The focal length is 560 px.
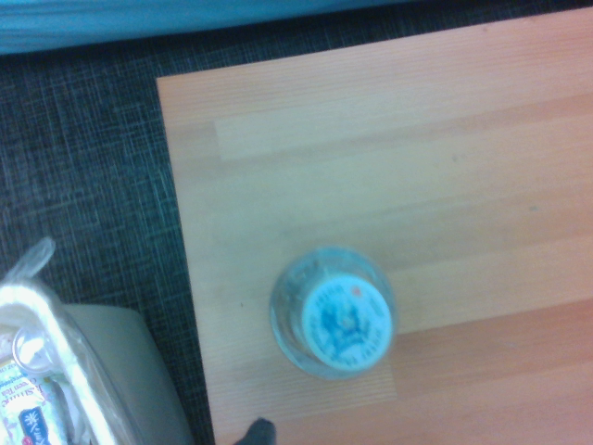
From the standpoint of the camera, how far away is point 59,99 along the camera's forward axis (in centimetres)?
91.7

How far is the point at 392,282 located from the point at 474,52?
189mm

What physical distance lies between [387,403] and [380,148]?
0.186 meters

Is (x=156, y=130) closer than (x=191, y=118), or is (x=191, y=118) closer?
(x=191, y=118)

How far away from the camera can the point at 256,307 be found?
0.409m

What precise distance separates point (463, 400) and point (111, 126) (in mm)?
716

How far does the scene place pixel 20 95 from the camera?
91.8cm

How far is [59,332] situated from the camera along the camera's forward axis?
1.644 feet

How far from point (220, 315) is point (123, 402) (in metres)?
0.226

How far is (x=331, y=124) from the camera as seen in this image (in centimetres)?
42.8

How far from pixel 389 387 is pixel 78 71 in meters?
0.760

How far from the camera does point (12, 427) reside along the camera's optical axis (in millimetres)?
593

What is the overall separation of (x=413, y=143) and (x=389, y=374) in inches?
6.76

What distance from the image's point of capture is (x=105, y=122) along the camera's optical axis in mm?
914

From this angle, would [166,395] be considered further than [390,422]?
Yes

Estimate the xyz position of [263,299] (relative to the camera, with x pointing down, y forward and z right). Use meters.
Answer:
(0.061, 0.409, -0.025)

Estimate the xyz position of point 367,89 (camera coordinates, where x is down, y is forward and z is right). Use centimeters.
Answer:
(-9.8, 43.2, 5.3)

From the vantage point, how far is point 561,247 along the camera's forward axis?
0.419 metres

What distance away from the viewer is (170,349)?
0.893 metres

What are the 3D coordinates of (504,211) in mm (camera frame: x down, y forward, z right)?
(-4, 422, 154)
